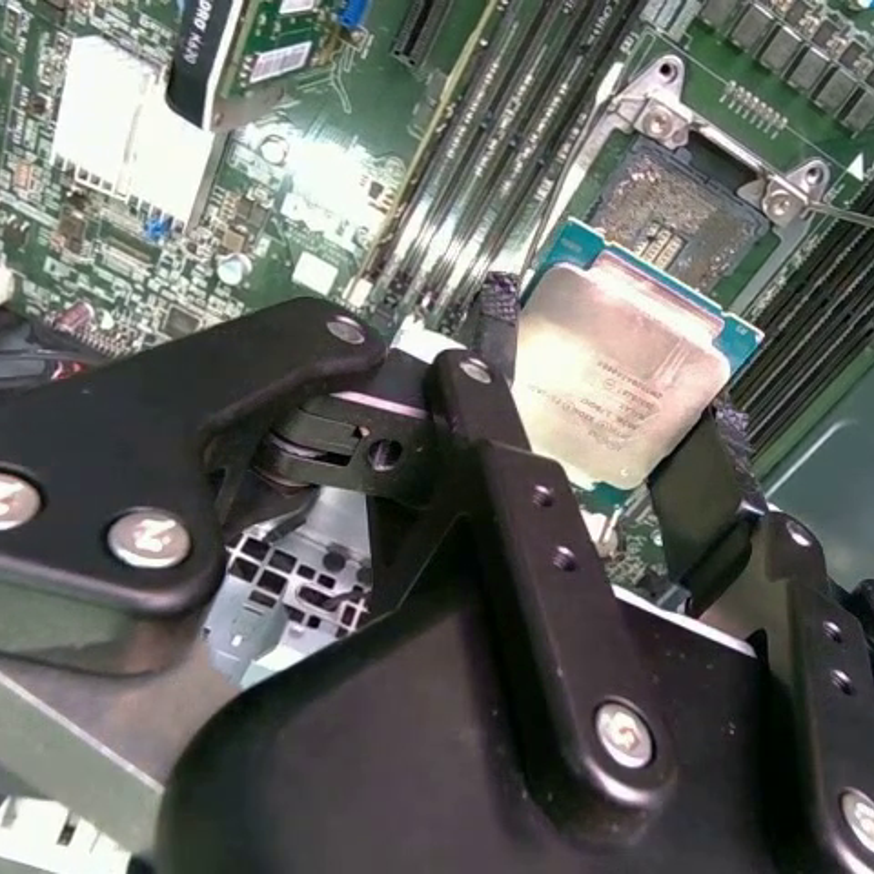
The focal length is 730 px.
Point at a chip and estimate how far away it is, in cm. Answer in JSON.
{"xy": [630, 355], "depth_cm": 14.0}
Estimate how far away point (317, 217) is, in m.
0.24
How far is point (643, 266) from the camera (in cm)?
14.0
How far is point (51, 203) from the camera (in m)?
0.24
